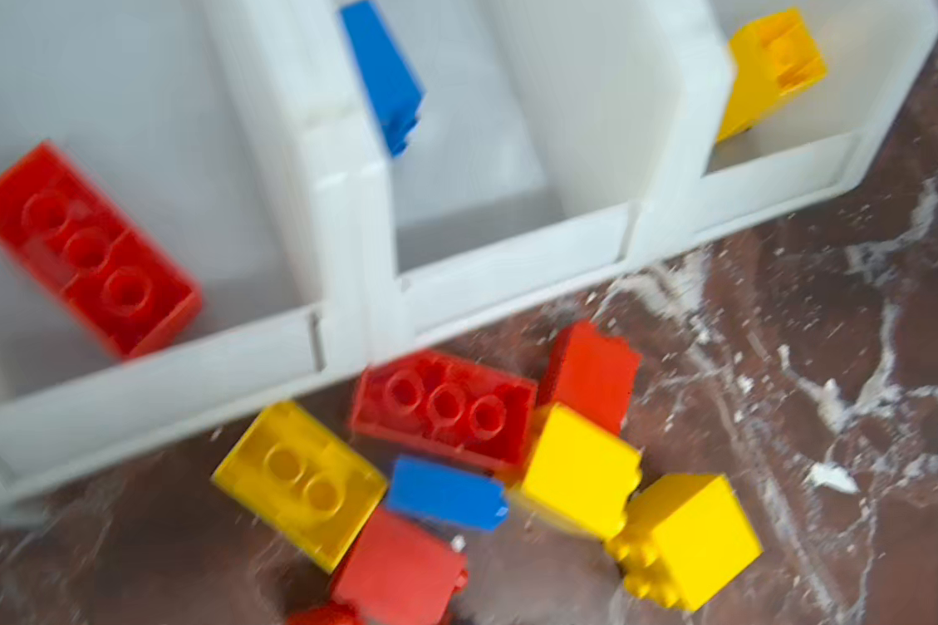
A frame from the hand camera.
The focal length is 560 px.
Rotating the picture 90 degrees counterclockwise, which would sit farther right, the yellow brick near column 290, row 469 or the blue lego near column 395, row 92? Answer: the yellow brick
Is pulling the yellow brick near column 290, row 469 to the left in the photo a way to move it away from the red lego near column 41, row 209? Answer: no
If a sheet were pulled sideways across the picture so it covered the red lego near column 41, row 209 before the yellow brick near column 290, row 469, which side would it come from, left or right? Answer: left
